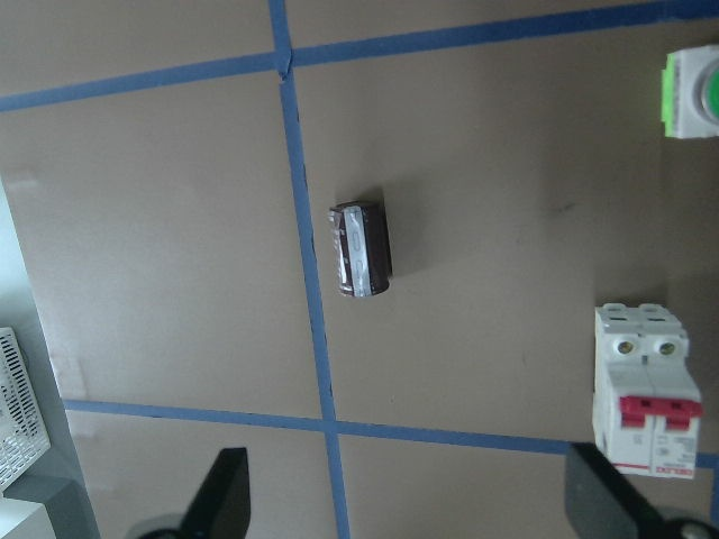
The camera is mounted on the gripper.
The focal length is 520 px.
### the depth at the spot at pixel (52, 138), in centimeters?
roughly 35.7 cm

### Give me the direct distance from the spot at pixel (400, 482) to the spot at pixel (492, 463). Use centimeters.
roughly 6.6 cm

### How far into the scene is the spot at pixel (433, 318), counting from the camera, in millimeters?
roughly 316 mm

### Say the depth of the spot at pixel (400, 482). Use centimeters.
roughly 35.7 cm

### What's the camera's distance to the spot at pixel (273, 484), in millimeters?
roughly 390 mm

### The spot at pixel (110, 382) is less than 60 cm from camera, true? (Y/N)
Y

